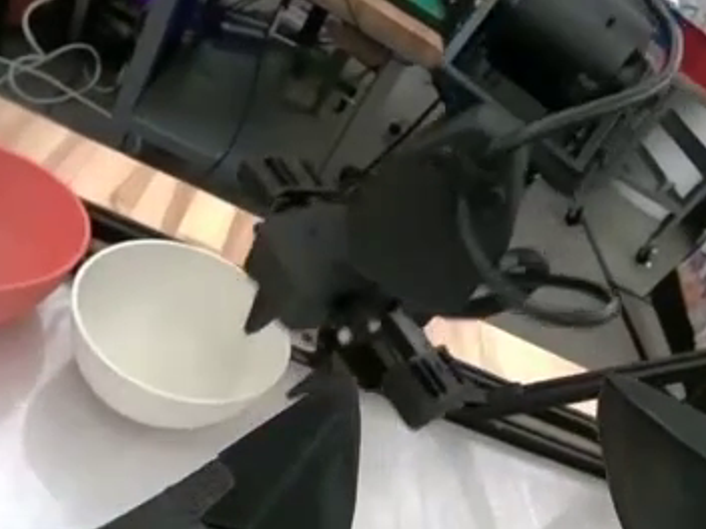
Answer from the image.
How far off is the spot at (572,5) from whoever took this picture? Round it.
Approximately 11 in

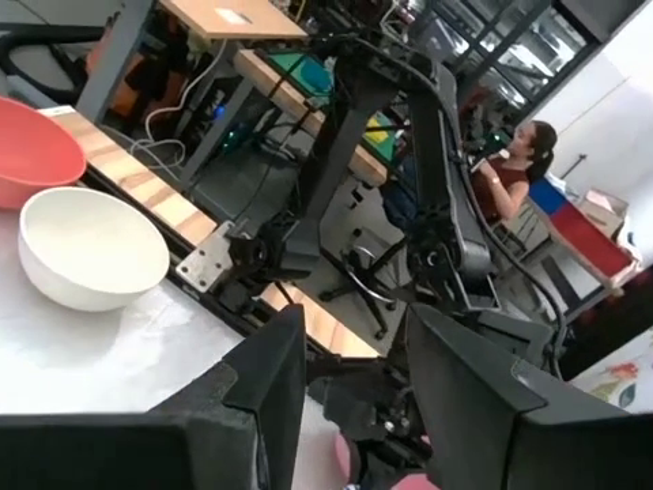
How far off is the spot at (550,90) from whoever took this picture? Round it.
Approximately 156 in

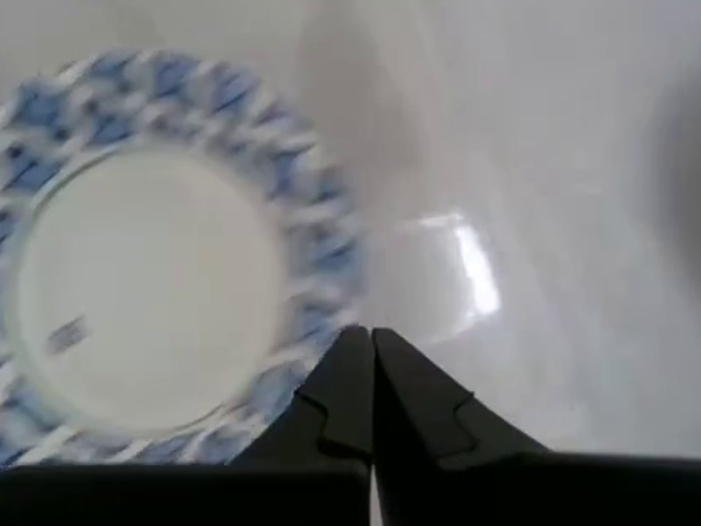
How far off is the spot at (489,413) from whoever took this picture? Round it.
Approximately 3 in

